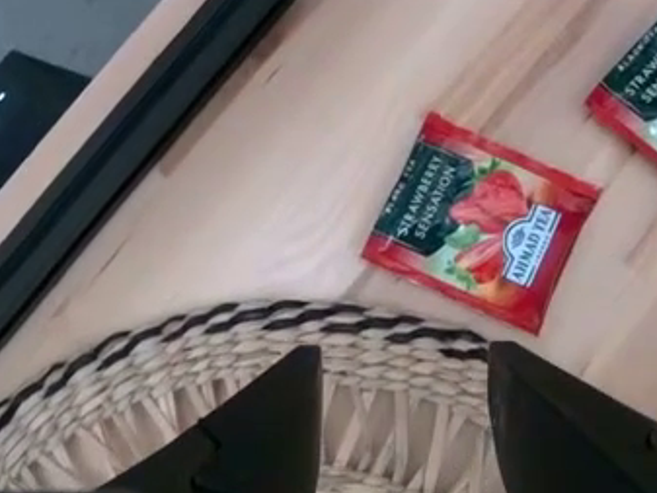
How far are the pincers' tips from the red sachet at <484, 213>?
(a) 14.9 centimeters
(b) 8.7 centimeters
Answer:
a
